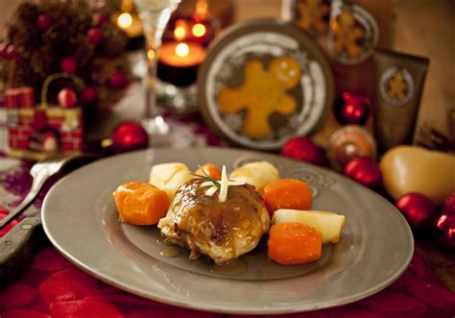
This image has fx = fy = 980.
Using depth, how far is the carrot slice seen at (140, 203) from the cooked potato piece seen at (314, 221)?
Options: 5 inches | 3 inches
5 inches
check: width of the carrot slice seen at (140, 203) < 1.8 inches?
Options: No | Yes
Yes
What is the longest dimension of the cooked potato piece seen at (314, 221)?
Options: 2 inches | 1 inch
2 inches
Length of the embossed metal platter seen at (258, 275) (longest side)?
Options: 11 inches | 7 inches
11 inches
